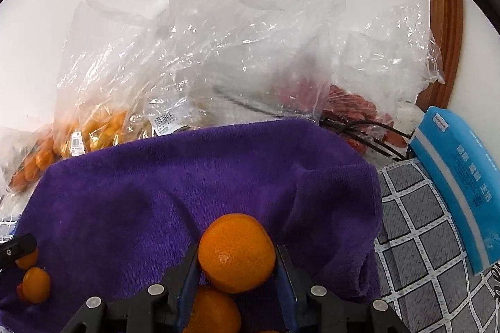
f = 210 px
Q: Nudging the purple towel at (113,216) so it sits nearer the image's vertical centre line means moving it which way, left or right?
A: right
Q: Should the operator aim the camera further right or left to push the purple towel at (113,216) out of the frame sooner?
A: right
